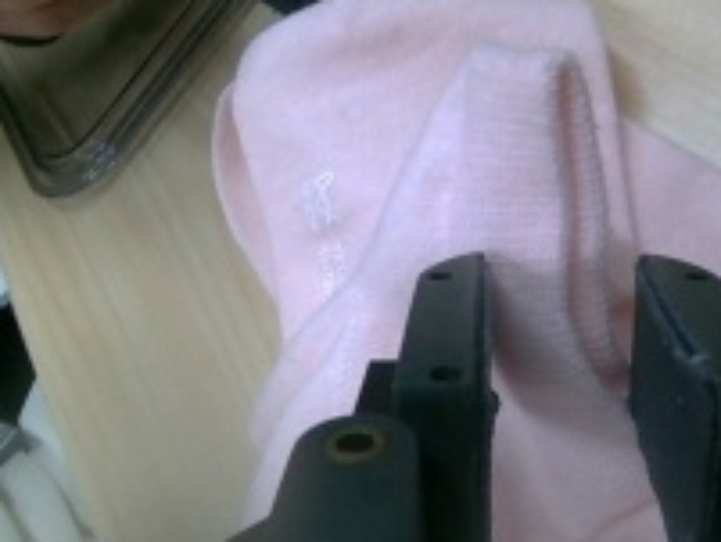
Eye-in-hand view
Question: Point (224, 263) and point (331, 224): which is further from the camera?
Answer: point (224, 263)

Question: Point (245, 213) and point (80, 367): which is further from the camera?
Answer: point (80, 367)

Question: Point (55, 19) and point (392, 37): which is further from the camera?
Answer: point (55, 19)

